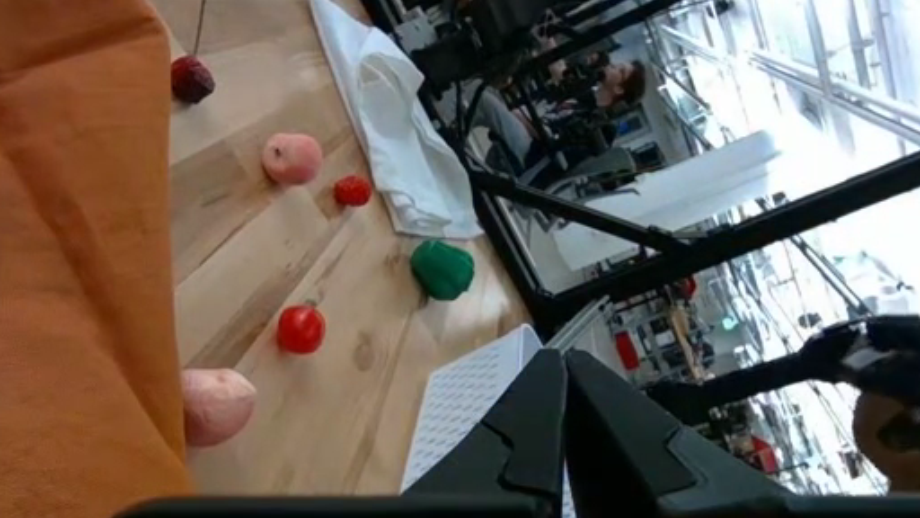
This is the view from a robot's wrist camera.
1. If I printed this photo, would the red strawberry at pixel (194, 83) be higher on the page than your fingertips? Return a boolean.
True
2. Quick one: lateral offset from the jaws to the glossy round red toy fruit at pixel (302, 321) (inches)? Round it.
left 5
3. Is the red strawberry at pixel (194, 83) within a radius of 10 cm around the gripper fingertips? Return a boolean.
False
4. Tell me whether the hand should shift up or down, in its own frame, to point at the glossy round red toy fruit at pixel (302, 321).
down
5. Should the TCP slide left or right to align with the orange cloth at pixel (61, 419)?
left
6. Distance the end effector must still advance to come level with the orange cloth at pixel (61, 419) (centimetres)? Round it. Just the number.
4
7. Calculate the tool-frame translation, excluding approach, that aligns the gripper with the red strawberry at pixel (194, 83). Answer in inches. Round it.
left 7; up 2
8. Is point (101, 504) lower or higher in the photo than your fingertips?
Lower
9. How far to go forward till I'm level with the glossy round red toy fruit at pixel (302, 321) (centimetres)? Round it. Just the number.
18
